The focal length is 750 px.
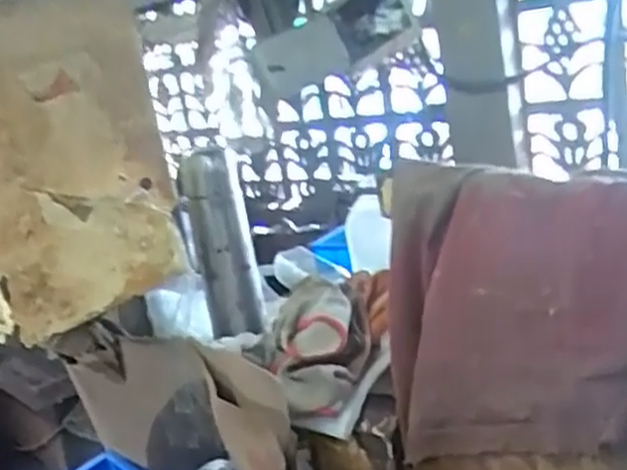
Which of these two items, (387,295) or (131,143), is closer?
(131,143)

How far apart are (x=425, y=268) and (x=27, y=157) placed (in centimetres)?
37.2

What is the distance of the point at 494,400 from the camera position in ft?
1.837

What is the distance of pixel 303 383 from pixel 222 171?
260 millimetres

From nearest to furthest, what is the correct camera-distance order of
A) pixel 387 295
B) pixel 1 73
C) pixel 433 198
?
pixel 1 73 → pixel 433 198 → pixel 387 295

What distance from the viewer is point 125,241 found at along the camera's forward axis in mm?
708

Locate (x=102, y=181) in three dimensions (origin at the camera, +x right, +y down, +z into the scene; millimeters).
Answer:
(-195, -49, 685)

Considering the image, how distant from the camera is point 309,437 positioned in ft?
2.460

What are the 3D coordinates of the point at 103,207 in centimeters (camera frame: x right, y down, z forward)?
(-19.5, -2.5, 68.9)

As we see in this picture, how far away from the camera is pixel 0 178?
61.7 cm

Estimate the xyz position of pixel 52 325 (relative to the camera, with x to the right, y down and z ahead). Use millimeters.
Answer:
(-233, 81, 658)

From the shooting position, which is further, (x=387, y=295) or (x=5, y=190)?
(x=387, y=295)

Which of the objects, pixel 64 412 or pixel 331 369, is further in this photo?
pixel 64 412

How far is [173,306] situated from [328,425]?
27.6 centimetres

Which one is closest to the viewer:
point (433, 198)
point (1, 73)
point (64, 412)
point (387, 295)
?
point (1, 73)

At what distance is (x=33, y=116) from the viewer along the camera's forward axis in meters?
0.616

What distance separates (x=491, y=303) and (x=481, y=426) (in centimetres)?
11.4

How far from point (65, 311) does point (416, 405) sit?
317mm

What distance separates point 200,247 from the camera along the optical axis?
2.778 ft

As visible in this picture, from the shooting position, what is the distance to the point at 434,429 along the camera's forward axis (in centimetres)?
59.4

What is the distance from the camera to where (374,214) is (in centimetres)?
92.3

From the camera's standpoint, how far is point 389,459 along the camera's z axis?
70.9 centimetres

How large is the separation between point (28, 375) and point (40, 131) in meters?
1.779
